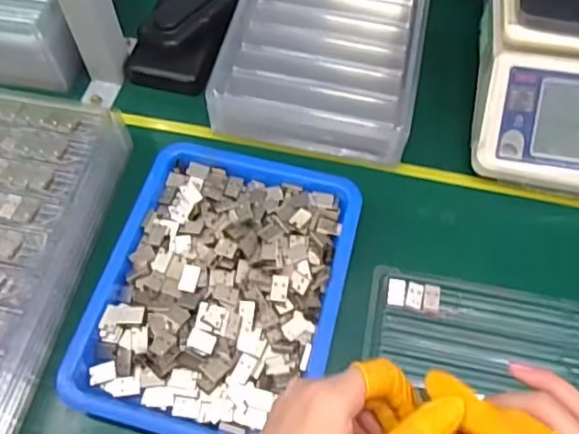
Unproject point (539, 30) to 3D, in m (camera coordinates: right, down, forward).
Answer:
(0.194, -0.146, 0.445)

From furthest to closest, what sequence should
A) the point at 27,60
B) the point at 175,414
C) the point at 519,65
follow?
the point at 27,60
the point at 519,65
the point at 175,414

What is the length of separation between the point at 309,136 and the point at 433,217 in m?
0.123

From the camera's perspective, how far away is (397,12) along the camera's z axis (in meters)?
0.546

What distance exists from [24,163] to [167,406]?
0.213 meters

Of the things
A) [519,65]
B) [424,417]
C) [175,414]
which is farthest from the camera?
[519,65]

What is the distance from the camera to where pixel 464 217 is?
49.2 centimetres

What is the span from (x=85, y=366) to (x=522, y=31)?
410 millimetres

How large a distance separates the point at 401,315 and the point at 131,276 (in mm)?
203

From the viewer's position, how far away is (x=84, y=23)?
0.480 m

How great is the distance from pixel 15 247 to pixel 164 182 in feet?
0.399

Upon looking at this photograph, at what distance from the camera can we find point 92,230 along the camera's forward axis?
473 mm

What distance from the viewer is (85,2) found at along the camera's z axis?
0.460 m

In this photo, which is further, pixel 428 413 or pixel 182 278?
pixel 182 278

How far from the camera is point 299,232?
46.1cm

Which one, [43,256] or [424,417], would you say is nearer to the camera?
[424,417]

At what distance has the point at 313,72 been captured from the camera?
50.4 cm

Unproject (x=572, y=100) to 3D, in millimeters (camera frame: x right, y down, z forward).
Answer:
(226, -94, 463)

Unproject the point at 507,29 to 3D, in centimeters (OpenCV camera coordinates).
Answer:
(17.2, -14.8, 45.0)

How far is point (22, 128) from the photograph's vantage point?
0.469m

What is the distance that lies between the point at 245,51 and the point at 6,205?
0.229m

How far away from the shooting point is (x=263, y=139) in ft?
1.671

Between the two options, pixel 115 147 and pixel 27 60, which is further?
pixel 27 60
